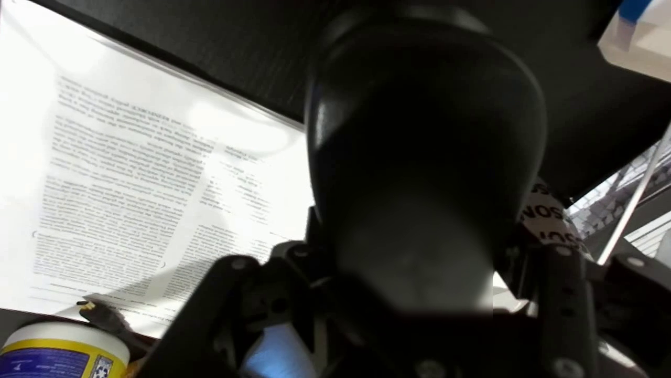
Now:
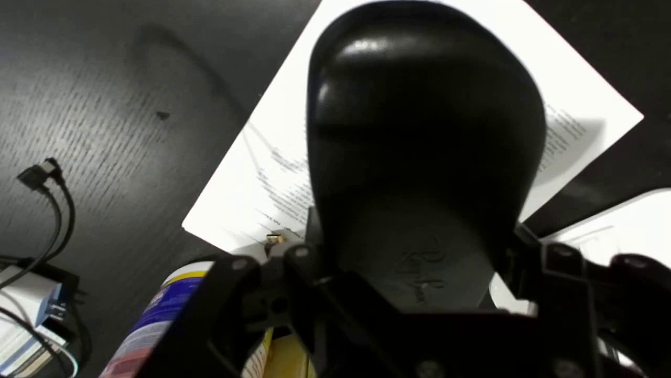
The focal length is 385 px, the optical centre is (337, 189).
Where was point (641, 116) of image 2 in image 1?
hidden
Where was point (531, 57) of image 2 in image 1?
[260, 136]
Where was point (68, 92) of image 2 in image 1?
out of view
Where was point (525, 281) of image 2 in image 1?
on the gripper
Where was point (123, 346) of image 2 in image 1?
out of view
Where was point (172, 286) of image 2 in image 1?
[4, 358]
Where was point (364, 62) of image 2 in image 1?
moved
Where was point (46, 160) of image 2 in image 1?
out of view
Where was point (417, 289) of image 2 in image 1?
moved
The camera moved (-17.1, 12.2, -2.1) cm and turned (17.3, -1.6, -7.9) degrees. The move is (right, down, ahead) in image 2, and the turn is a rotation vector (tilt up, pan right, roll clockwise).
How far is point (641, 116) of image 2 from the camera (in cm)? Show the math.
In image 1: hidden, so can't triangulate
Estimated depth ~ 27.4 cm
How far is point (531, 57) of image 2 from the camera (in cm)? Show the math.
In image 1: (260, 136)
Lens distortion: small
Corrected for the turn = (260, 136) rotated by (-17.3, 1.6, 7.9) degrees = (271, 243)
Parallax in x = 271 - 531 = -260 px
Pixels from centre = 271 - 337 = -66 px
Depth = (focal length * move right - pixels from centre * move ahead) / parallax = (385 * (-17.1) - (-66) * (-2.1)) / (-260) = (-6583.5 - 138.6) / (-260) = -6722.1 / (-260) = 25.9 cm
